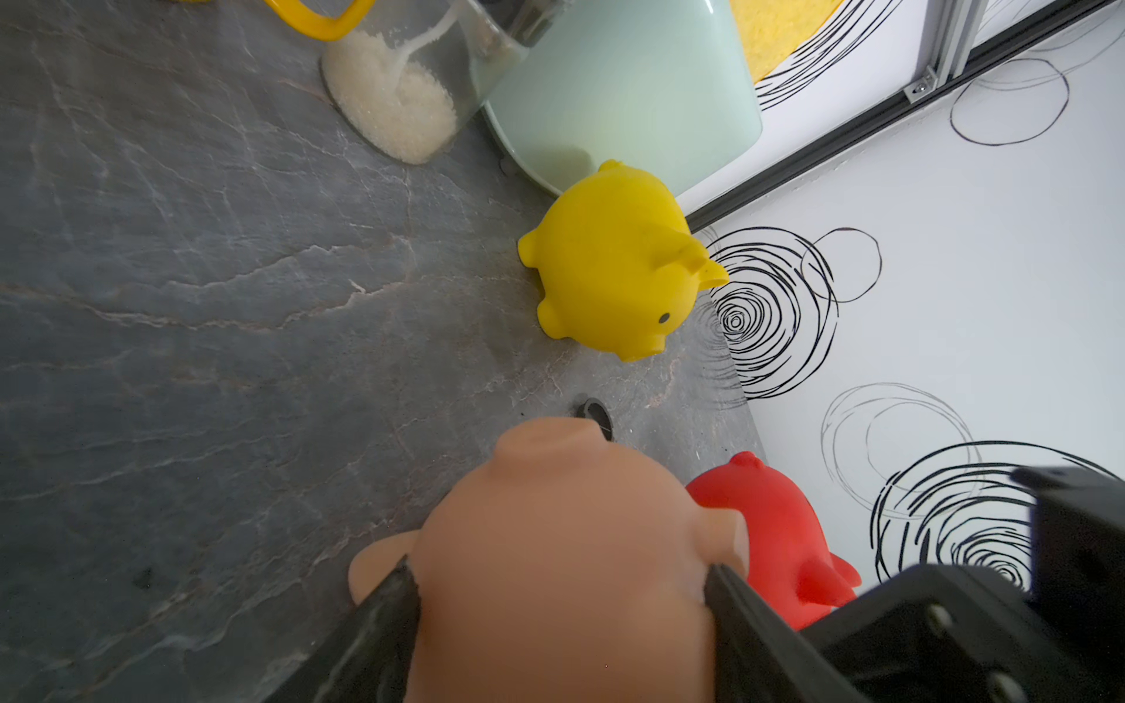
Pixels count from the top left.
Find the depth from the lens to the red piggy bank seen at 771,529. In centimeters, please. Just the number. 25.9
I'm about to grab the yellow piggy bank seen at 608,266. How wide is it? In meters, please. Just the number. 0.109
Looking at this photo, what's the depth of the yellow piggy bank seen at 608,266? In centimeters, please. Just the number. 23.0
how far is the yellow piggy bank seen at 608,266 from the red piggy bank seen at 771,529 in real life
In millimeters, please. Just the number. 194
